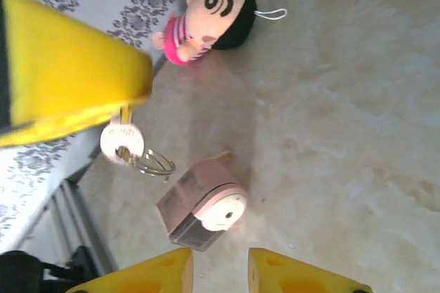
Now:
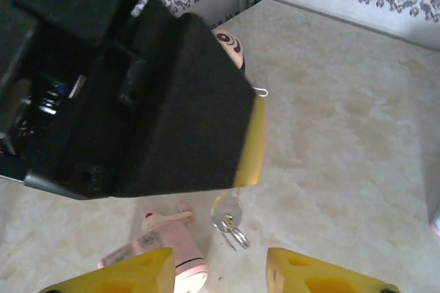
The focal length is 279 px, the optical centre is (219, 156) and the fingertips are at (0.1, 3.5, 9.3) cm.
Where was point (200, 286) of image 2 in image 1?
[242, 209]
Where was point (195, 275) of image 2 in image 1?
[228, 197]
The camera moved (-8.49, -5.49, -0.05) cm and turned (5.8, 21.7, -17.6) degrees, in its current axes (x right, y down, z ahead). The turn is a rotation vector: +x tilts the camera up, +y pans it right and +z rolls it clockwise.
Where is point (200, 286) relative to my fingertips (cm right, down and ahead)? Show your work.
Match in image 1: (242, 209)
Lens distortion: small
With the camera's turn undone = (242, 209) rotated by (-5.8, -21.7, 17.6) degrees = (111, 230)
Parallax in x = 111 - 200 = -89 px
Pixels from centre = 111 - 219 = -108 px
Depth = (focal length × move right - pixels from centre × move ahead) / parallax = (279 × (-8.49) - (-108) × (-0.05)) / (-89) = (-2368.71 - 5.4) / (-89) = -2374.11 / (-89) = 26.7 cm
Right of the camera ≈ -1.8 cm
Down from the camera ≈ 12.6 cm
From the fingertips = (right, down, depth) - fingertips = (-1.8, 12.6, 26.7) - (0.1, 3.5, 9.3) = (-1.9, 9.1, 17.4) cm
Is that point where the fingertips would close? no
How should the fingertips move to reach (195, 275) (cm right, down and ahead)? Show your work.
Match in image 1: (228, 197)
Lens distortion: small
With the camera's turn undone = (228, 197) rotated by (-5.8, -21.7, 17.6) degrees = (100, 214)
Parallax in x = 100 - 195 = -95 px
Pixels from centre = 100 - 219 = -119 px
Depth = (focal length × move right - pixels from centre × move ahead) / parallax = (279 × (-8.49) - (-119) × (-0.05)) / (-95) = (-2368.71 - 5.95) / (-95) = -2374.66 / (-95) = 25.0 cm
Right of the camera = (x - centre x) × depth / focal length = (195 - 219) × 25.0 / 279 = -2.2 cm
Down from the camera = (y - centre y) × depth / focal length = (275 - 156) × 25.0 / 279 = 10.7 cm
From the fingertips = (right, down, depth) - fingertips = (-2.2, 10.7, 25.0) - (0.1, 3.5, 9.3) = (-2.3, 7.2, 15.7) cm
Is that point where the fingertips would close? no
